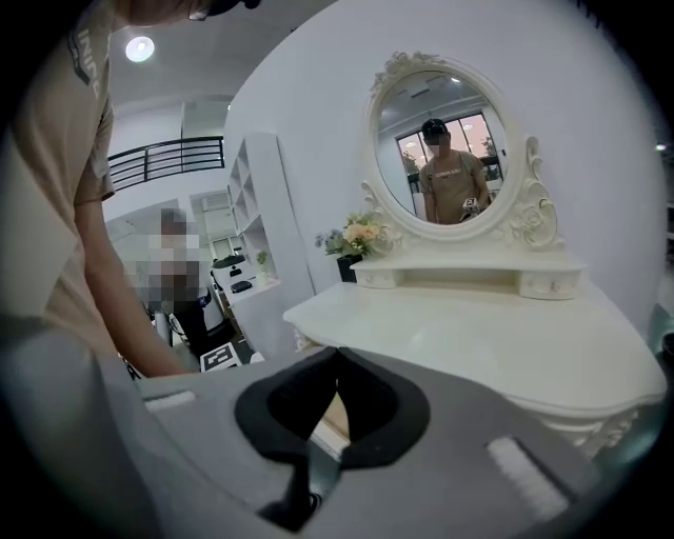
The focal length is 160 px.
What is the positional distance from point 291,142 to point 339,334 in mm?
1237

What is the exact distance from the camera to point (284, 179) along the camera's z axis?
111.3 centimetres

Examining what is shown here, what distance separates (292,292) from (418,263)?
944 mm

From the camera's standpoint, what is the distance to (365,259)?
697 millimetres

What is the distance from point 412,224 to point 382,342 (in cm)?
42.6

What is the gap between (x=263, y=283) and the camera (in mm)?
1164

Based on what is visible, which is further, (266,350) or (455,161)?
(266,350)

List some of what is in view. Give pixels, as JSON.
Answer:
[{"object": "oval mirror", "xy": [443, 146]}]

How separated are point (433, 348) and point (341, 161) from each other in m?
0.83

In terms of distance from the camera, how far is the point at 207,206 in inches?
119.37

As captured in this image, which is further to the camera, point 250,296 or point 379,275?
point 250,296

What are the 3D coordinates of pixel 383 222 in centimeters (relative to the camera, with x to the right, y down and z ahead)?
(18.9, -18.2, 62.0)

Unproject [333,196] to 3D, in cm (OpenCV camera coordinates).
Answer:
(-2.2, -38.7, 82.3)

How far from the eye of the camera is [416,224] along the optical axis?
531 mm

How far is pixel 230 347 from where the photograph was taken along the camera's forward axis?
0.24 m

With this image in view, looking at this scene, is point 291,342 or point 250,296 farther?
point 291,342

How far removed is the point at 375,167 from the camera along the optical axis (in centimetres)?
57.2

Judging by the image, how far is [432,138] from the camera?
42.2 cm
